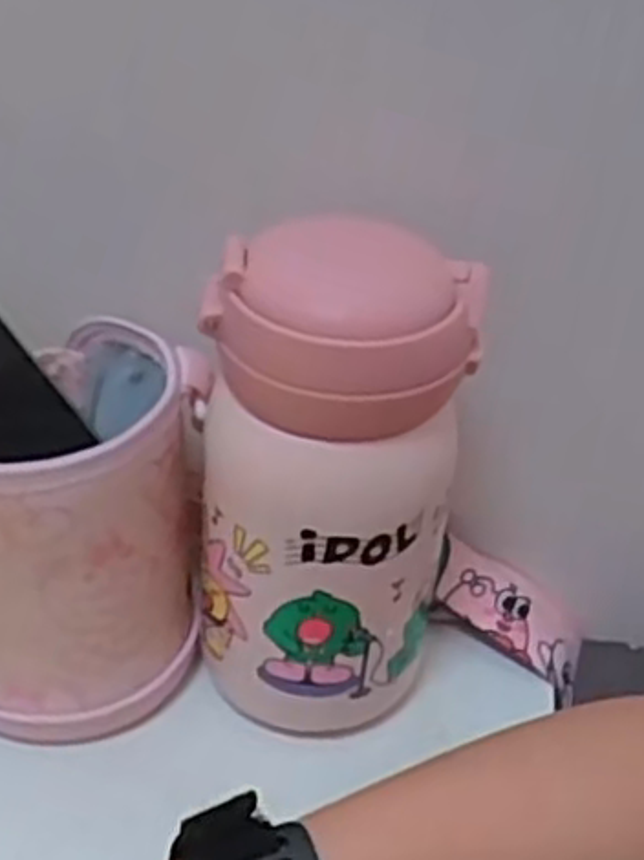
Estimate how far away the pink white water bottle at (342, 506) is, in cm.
37.7
